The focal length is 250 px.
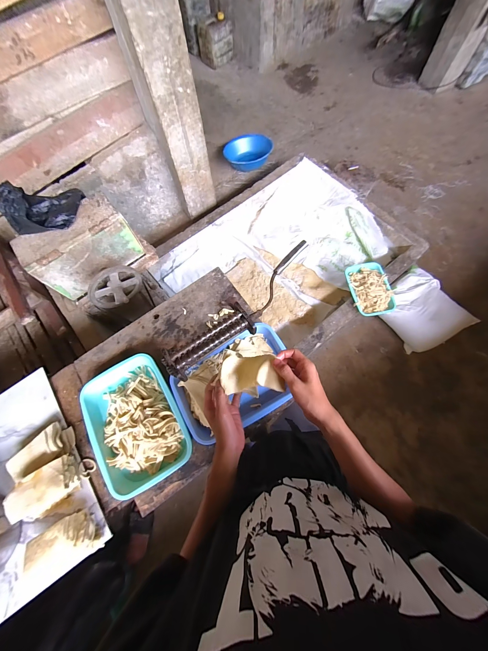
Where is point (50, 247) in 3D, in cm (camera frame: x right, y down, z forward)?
(-62.3, -25.2, 79.0)

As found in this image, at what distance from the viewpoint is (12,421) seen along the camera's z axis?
2.201 ft

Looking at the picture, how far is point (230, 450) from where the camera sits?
1.450 feet

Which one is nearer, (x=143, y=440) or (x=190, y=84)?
(x=143, y=440)

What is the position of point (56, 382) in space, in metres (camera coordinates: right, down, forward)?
(-0.539, 0.165, 0.706)

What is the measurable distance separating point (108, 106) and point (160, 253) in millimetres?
765

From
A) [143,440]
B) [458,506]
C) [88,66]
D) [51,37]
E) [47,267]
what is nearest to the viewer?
[143,440]

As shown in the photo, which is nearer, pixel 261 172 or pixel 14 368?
pixel 14 368

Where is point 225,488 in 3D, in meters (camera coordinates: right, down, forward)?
(-0.031, 0.280, 0.420)

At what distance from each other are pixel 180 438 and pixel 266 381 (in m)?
0.326

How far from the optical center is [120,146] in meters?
1.408

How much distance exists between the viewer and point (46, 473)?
547mm

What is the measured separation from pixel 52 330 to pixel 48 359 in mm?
137

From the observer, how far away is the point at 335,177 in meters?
1.709

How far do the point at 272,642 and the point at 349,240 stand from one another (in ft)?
6.273

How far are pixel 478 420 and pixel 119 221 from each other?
2.098 m

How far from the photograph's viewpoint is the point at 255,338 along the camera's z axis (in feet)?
2.300

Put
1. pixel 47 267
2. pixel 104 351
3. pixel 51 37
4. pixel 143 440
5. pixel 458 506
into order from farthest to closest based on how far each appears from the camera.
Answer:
pixel 458 506, pixel 51 37, pixel 47 267, pixel 104 351, pixel 143 440

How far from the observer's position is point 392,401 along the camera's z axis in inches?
56.89

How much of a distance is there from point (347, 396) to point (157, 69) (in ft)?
6.381

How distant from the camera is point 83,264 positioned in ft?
2.937

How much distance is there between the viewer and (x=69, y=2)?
3.197 feet
